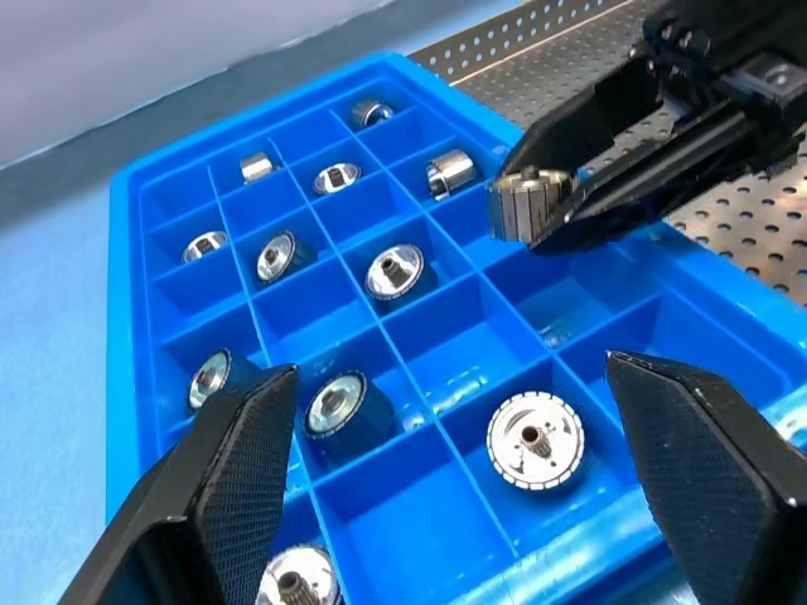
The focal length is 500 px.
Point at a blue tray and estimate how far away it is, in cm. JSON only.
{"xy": [419, 522], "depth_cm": 20.1}
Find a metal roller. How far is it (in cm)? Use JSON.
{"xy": [522, 201], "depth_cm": 19.6}
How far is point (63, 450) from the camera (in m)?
0.269
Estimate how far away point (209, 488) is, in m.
0.065
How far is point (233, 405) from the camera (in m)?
0.080
